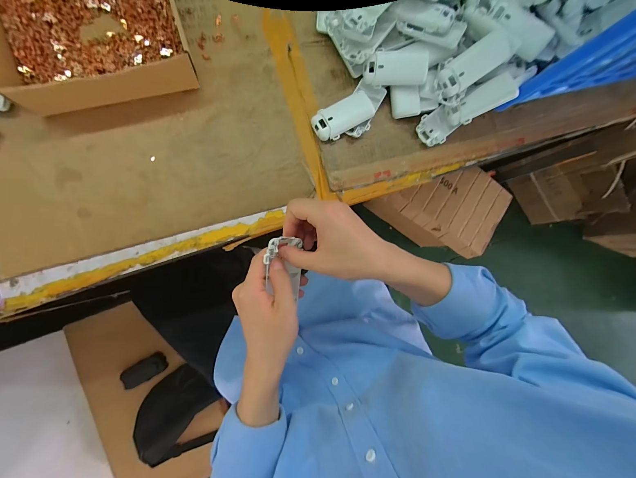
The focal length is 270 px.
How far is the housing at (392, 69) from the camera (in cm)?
41.3
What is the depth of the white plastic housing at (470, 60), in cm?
39.8
